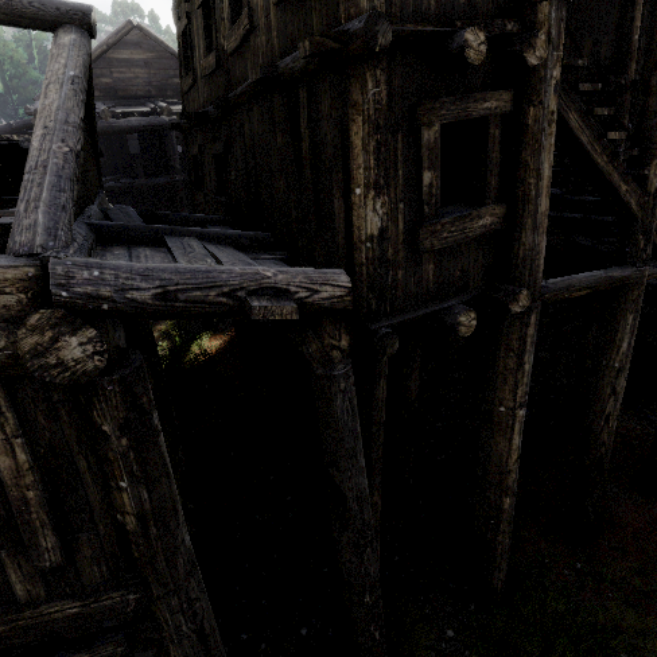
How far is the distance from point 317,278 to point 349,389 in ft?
3.99

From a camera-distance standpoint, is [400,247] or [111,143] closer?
[400,247]

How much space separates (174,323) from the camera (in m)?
13.7

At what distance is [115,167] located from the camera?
1837cm

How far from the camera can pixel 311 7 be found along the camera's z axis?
4528mm

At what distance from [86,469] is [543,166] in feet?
18.5

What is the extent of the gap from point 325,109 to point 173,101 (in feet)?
58.4

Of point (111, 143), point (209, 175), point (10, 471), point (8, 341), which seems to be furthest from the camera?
point (111, 143)

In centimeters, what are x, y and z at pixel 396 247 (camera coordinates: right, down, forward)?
(74, -90, 471)

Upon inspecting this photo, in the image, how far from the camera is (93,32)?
19.8 ft

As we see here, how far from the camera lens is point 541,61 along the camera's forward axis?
4.56 m

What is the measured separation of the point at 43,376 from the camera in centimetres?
305

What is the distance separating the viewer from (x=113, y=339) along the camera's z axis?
350cm

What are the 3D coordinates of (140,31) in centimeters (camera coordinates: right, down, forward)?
(-799, -1263, 1763)

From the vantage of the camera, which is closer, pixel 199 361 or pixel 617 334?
pixel 617 334

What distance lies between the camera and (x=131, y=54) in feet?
58.2

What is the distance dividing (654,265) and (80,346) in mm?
7772

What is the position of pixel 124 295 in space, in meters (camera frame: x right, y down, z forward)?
(-1.51, -0.25, 3.13)

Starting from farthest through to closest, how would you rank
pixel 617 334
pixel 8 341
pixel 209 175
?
pixel 209 175
pixel 617 334
pixel 8 341

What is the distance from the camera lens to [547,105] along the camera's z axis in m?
4.83

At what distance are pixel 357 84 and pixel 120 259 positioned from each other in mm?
2804

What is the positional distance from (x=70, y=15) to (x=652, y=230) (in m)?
8.85

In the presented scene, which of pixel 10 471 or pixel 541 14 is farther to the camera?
pixel 541 14
